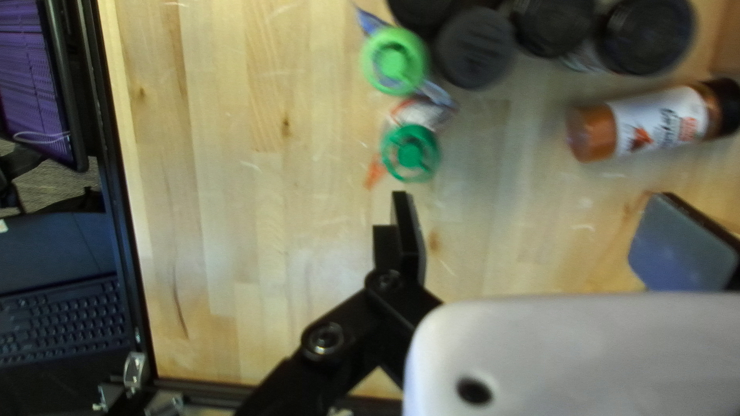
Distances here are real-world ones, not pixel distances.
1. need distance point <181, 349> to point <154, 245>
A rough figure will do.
0.13 m.
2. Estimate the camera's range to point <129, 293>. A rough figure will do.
0.44 m.
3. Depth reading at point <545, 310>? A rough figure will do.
0.09 m.
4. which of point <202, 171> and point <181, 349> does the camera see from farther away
Point <181, 349>.
